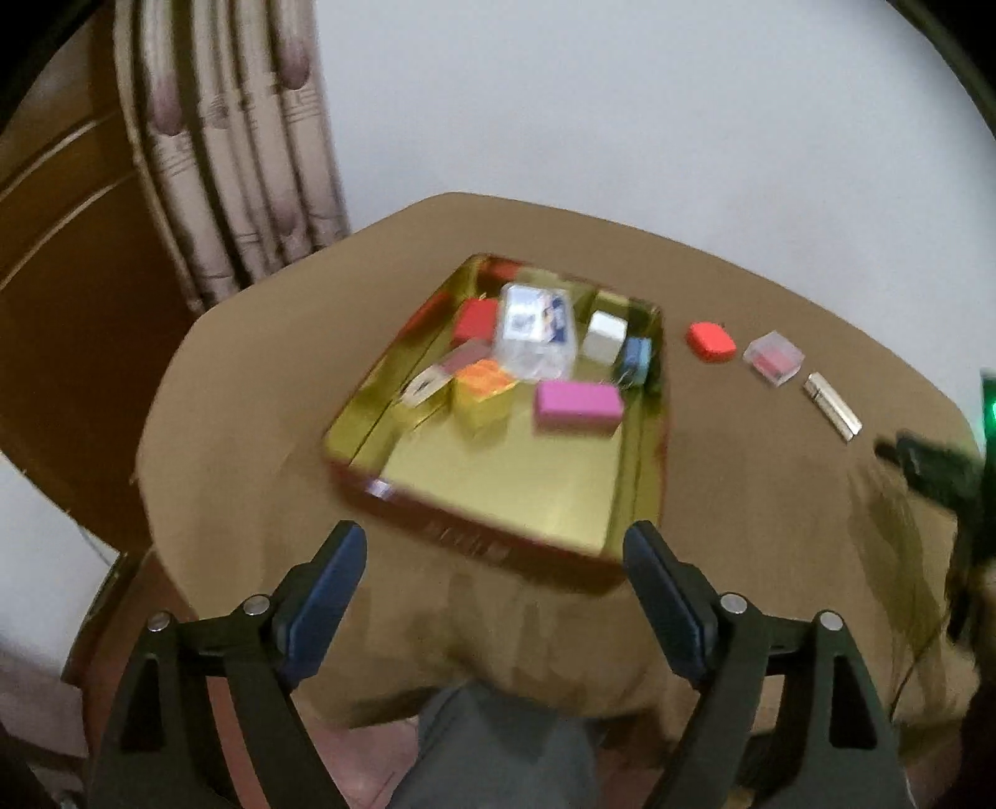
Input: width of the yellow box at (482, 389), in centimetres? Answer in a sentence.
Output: The real-world width of the yellow box at (482, 389) is close to 4.7 centimetres.
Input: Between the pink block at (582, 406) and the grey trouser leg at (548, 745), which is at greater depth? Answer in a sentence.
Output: As for the pink block at (582, 406) and the grey trouser leg at (548, 745), the farther away is the pink block.
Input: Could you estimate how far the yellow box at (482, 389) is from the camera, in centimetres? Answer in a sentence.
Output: In this image, the depth of the yellow box at (482, 389) is roughly 25.6 centimetres.
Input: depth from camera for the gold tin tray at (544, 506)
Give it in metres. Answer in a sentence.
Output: The z-distance from the camera to the gold tin tray at (544, 506) is 0.234 metres.
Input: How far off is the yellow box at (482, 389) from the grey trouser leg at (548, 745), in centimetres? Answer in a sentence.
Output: A straight line from the grey trouser leg at (548, 745) to the yellow box at (482, 389) would be 23.7 centimetres long.
